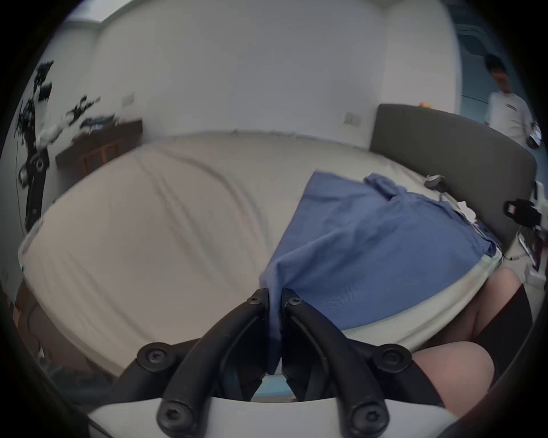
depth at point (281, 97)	43.2 in
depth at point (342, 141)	52.8 in
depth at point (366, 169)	23.2 in
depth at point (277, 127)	49.2 in
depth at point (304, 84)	40.7 in
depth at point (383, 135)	44.5 in
